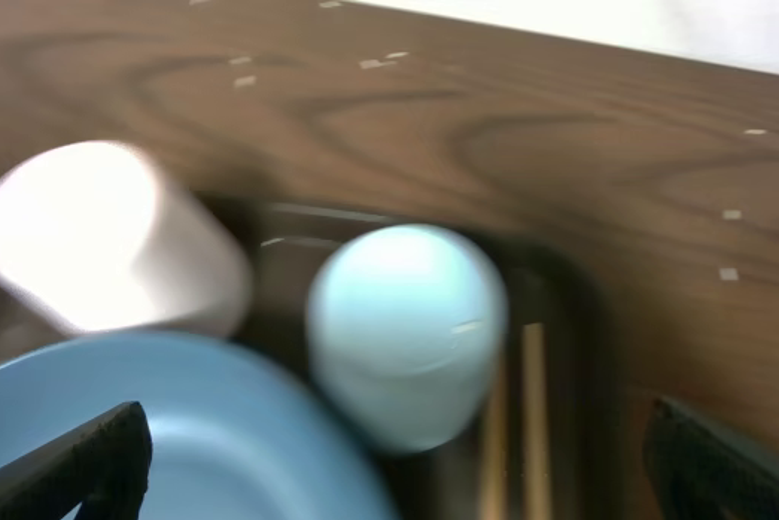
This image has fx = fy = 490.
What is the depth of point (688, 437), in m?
0.083
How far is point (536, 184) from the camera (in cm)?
27.5
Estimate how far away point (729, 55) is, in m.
0.309
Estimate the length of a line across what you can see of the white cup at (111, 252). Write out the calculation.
Physical span ≈ 6.9 cm
Endpoints: (111, 330), (112, 142)
Span in the image = √((112 - 111)² + (330 - 142)²) = 188 px
